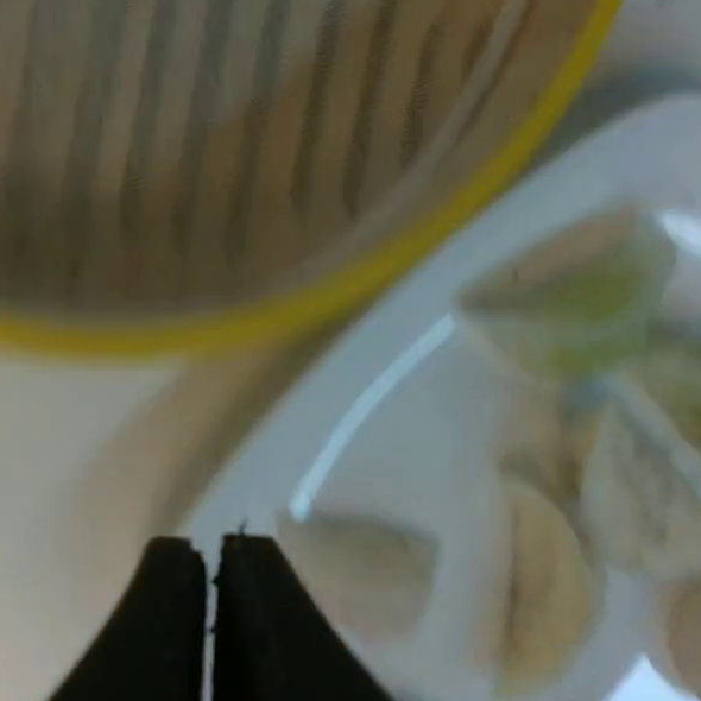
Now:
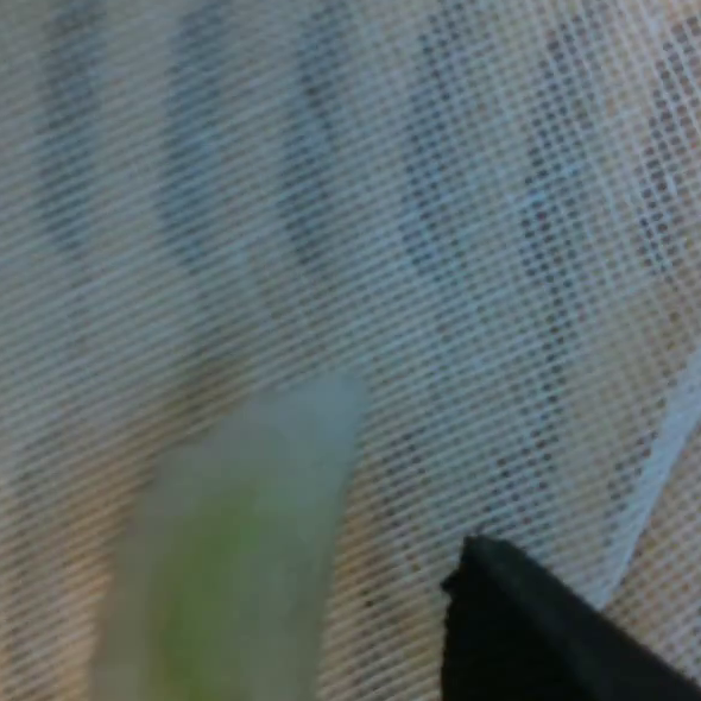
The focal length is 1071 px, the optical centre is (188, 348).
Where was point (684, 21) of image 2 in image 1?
out of view
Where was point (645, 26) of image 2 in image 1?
out of view
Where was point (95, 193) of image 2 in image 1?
out of view
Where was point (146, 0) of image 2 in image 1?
out of view
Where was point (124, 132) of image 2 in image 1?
out of view
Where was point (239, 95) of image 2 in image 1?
out of view
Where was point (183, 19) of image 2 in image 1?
out of view
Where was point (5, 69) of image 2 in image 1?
out of view
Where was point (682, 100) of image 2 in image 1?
out of view
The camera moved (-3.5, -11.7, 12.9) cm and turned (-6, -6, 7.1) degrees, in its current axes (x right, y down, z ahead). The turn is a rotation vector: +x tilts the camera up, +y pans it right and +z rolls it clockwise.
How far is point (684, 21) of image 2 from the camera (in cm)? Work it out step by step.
In image 1: out of view, so can't triangulate
Depth ≈ 12.3 cm
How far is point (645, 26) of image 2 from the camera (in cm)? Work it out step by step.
In image 1: out of view, so can't triangulate
Depth ≈ 12.3 cm
